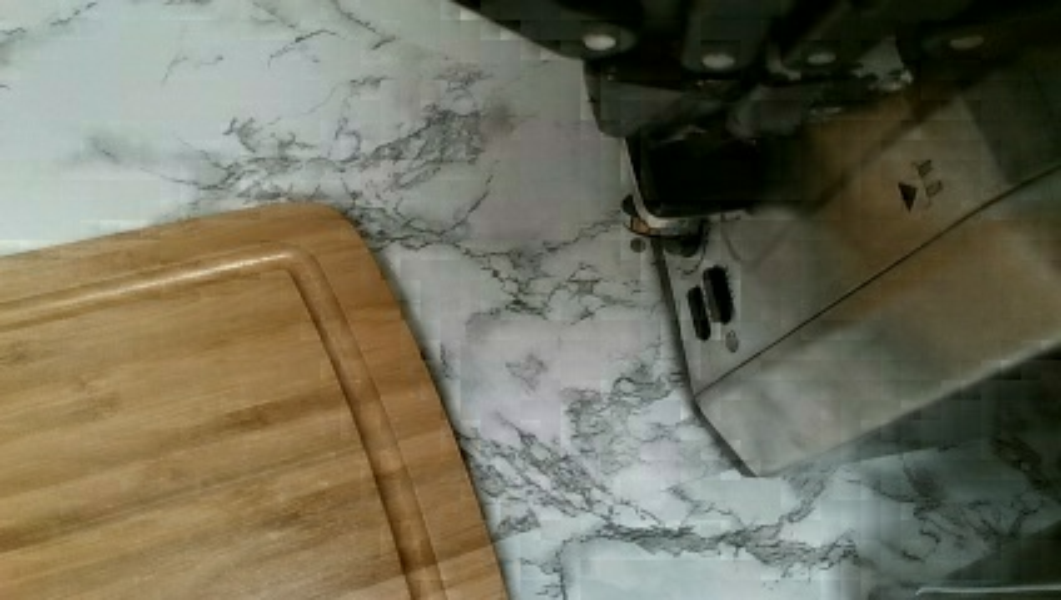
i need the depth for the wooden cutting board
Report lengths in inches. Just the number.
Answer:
9
